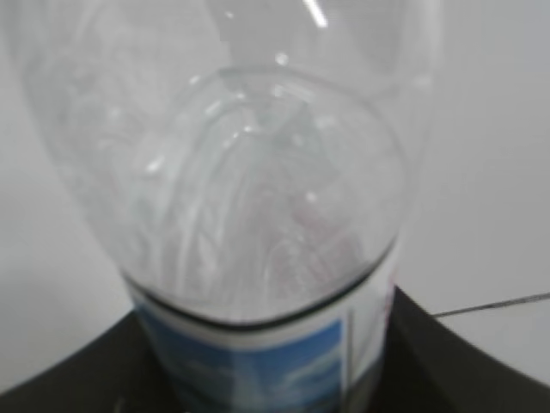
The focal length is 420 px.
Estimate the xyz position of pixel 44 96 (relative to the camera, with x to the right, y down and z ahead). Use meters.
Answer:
(-0.141, -0.057, 0.258)

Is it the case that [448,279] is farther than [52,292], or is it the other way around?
[448,279]

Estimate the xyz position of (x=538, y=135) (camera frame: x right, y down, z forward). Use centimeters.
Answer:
(18.0, -3.8, 29.3)

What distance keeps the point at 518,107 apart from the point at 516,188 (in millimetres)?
55

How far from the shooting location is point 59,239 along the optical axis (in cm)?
24.7

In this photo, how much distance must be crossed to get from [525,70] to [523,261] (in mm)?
132

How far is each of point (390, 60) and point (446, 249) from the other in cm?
14.4

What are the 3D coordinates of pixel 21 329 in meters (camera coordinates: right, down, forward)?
(-0.125, 0.068, 0.207)

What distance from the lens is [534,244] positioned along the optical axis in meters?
0.294

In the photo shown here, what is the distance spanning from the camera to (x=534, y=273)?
0.974 ft

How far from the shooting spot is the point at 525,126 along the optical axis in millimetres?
293

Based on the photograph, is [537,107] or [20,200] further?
[537,107]

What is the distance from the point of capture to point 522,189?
0.959ft

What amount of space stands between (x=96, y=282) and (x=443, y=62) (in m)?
0.279

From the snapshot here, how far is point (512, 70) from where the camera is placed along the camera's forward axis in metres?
0.294

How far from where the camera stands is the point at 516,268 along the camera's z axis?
298 mm

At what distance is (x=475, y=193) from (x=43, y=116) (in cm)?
28.7

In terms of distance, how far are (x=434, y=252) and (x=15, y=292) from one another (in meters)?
0.262

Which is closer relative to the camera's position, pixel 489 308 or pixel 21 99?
pixel 21 99

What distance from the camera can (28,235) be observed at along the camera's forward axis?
0.744 ft

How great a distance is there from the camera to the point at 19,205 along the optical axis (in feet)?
0.744
